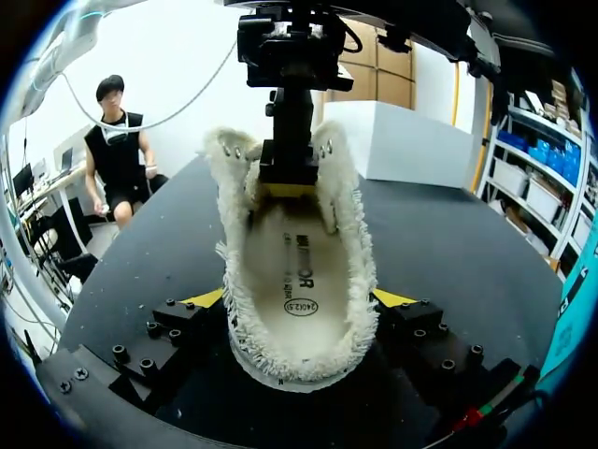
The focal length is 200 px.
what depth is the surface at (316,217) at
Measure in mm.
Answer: 152
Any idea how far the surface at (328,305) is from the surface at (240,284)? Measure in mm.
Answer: 49
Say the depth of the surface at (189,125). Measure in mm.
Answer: 1244
